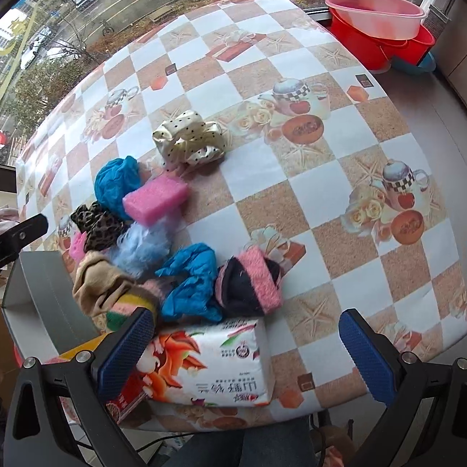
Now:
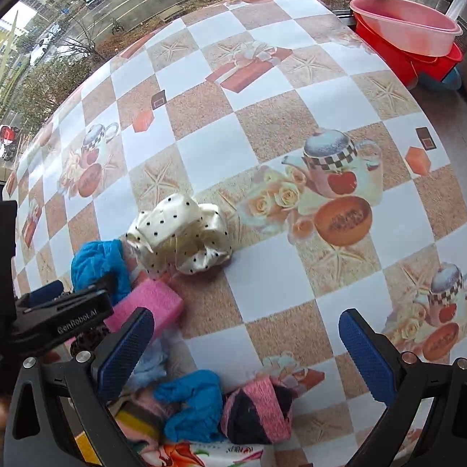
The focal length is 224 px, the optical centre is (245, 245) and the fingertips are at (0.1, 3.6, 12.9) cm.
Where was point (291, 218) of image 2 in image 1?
[265, 129]
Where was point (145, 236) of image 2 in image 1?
[168, 129]
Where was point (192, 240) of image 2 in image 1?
[197, 142]
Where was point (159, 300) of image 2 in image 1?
[168, 184]
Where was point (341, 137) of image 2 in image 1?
[298, 82]
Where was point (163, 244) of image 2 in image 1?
[180, 134]
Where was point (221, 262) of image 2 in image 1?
[217, 158]
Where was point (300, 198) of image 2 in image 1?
[271, 117]
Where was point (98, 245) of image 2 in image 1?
[119, 160]
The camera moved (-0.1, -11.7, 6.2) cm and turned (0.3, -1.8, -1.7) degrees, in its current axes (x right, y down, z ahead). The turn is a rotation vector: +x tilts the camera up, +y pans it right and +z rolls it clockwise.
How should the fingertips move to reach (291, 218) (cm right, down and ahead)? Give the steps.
Same point in image 1: (265, 129)
Lens distortion: too large to triangulate
Depth by eye ≈ 18.3 cm
Right of the camera = (x - centre x) * depth / focal length = (291 - 245) * 18.3 / 224 = 3.8 cm
Down from the camera = (y - centre y) * depth / focal length = (218 - 245) * 18.3 / 224 = -2.2 cm
From the fingertips = (right, down, depth) - fingertips = (3.8, -2.2, 18.3) - (0.1, 3.6, 12.9) = (3.7, -5.8, 5.4) cm
Between the fingers? no
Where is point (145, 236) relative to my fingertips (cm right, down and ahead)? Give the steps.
Same point in image 1: (168, 129)
Lens distortion: too large to triangulate
Depth by eye ≈ 14.7 cm
Right of the camera ≈ -7.0 cm
Down from the camera ≈ -0.6 cm
From the fingertips = (right, down, depth) - fingertips = (-7.0, -0.6, 14.7) - (0.1, 3.6, 12.9) = (-7.1, -4.2, 1.8) cm
Between the fingers? no
